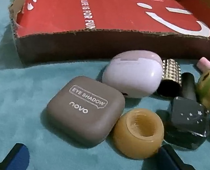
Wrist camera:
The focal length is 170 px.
Input: Depth to the eye shadow case located at 84,110, please.
(1) 11.8 centimetres
(2) 23.8 centimetres
Output: 1
Input: Depth to the cardboard box located at 121,48, please.
(1) 33.1 centimetres
(2) 17.3 centimetres
Output: 2
Input: Depth to the point at 67,12, please.
(1) 13.1 centimetres
(2) 6.7 centimetres
(3) 3.4 centimetres
(4) 25.9 centimetres
Output: 4
Input: Depth to the point at 186,159, please.
(1) 11.4 centimetres
(2) 19.6 centimetres
(3) 6.6 centimetres
Output: 1
Input: Depth to the point at 50,49, please.
(1) 16.1 centimetres
(2) 30.1 centimetres
Output: 1
Input: Depth to the point at 207,39, please.
(1) 10.9 centimetres
(2) 16.6 centimetres
Output: 2
